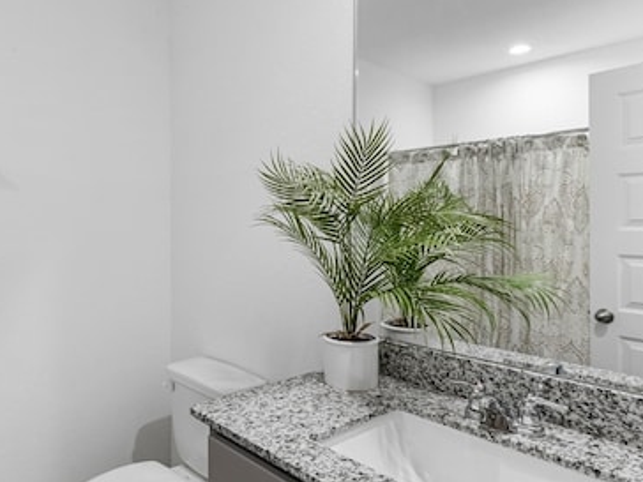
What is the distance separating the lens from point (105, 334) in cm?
209

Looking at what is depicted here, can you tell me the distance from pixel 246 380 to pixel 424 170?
96 centimetres

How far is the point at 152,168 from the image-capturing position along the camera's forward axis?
2.25 meters

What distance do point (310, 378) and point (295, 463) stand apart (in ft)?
1.59

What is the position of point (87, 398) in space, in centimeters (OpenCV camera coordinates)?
(-98, 66, 205)

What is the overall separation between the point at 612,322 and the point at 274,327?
1.01 meters

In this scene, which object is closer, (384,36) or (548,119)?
(548,119)

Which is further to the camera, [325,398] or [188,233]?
[188,233]

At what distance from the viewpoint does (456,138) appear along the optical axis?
4.61 ft

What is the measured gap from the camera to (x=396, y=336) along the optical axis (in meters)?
1.51

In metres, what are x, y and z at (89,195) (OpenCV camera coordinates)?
(-0.98, -0.19, 2.03)

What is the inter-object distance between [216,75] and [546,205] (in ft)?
4.42

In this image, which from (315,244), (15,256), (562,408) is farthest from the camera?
(15,256)

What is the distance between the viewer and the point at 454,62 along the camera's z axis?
1411mm

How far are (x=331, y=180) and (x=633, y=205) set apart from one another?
2.23 ft

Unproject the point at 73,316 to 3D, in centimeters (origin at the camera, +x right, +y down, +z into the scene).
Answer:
(-102, 31, 199)

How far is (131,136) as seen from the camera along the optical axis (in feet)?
7.09

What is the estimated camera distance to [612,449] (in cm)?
111

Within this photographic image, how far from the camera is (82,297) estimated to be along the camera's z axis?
2.01 meters

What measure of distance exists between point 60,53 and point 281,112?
965 mm

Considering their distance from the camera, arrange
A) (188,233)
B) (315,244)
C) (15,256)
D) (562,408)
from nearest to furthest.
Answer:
1. (562,408)
2. (315,244)
3. (15,256)
4. (188,233)

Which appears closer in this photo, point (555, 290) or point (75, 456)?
point (555, 290)

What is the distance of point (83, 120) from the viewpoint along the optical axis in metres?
1.99
